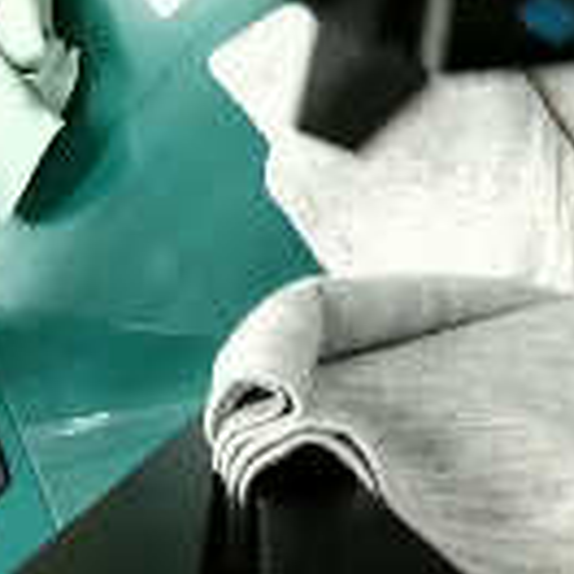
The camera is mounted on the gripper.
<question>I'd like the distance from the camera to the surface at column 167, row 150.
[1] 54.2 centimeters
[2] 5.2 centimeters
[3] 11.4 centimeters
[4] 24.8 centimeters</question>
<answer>1</answer>
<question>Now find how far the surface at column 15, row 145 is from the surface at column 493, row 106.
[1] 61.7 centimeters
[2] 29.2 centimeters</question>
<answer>2</answer>
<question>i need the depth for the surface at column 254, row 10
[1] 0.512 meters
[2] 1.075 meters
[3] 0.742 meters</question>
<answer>1</answer>
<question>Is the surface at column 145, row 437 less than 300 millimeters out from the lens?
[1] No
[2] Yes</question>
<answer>1</answer>
